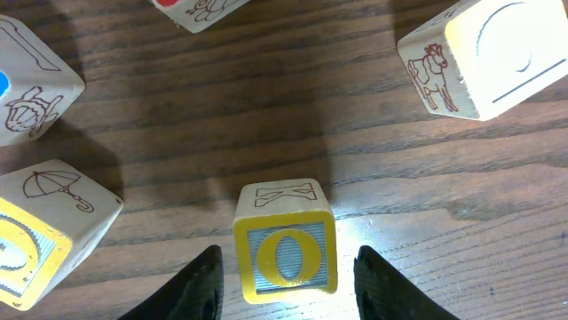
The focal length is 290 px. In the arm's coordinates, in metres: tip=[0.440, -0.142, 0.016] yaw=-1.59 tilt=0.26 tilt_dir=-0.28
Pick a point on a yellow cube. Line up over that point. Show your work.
Yellow cube: pixel (285, 220)
Spot straight below the gripper: (282, 262)
Gap right in the picture ≈ 0.000 m
Gap up in the picture ≈ 0.019 m
Picture right, in the arm's axes = (cos(yaw), sin(yaw)) = (cos(-1.59), sin(-1.59)) = (-0.019, -1.000)
Picture up, in the arm's axes = (-sin(yaw), cos(yaw)) = (1.000, -0.019)
Move = gap right × picture right + gap up × picture up = 0.000 × (-0.019, -1.000) + 0.019 × (1.000, -0.019) = (0.019, 0.000) m
Goal = tip + move = (0.440, -0.142) + (0.019, 0.000) = (0.459, -0.142) m
Length of the move = √(0.019² + 0.000²) = 0.019 m
Lined up to begin with (within 0.02 m)? 0.019 < 0.02, so yes
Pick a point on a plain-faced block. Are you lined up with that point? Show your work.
Plain-faced block: pixel (484, 56)
Spot straight below the gripper: (282, 262)
Gap right in the picture ≈ 0.052 m
Gap up in the picture ≈ 0.065 m
Picture right, in the arm's axes = (cos(yaw), sin(yaw)) = (cos(-1.59), sin(-1.59)) = (-0.019, -1.000)
Picture up, in the arm's axes = (-sin(yaw), cos(yaw)) = (1.000, -0.019)
Move = gap right × picture right + gap up × picture up = 0.052 × (-0.019, -1.000) + 0.065 × (1.000, -0.019) = (0.064, -0.053) m
Goal = tip + move = (0.440, -0.142) + (0.064, -0.053) = (0.504, -0.195) m
Length of the move = √(0.064² + (-0.053)²) = 0.083 m
Lined up (within 0.02 m)? 0.083 ≥ 0.02, so no
